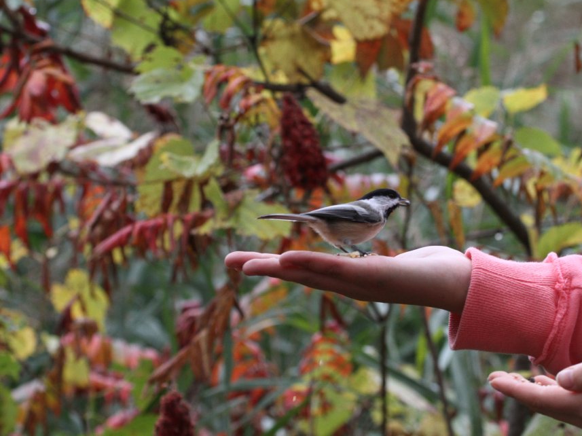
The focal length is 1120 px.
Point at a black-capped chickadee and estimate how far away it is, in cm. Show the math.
Location: (351, 219)
Endpoints: (258, 217), (409, 204)
Span in the image = √((409 − 258)² + (217 − 204)²) = 152 px
True span ≈ 11.0 cm
Distance = focal length × true span ÷ span in the image = 1120 × 11.0 ÷ 152 = 81.1 cm
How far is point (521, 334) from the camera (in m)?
0.766
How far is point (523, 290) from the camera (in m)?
0.770
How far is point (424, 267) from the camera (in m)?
0.730
